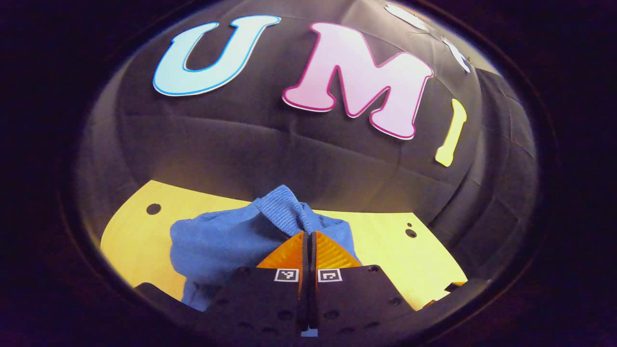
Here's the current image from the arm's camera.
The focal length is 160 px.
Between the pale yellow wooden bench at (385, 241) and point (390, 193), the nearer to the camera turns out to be the pale yellow wooden bench at (385, 241).
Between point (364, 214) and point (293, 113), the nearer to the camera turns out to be point (293, 113).
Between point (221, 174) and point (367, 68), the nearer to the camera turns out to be point (367, 68).
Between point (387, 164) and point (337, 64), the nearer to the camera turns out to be point (337, 64).
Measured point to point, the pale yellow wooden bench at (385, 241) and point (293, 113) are 0.43 meters apart.
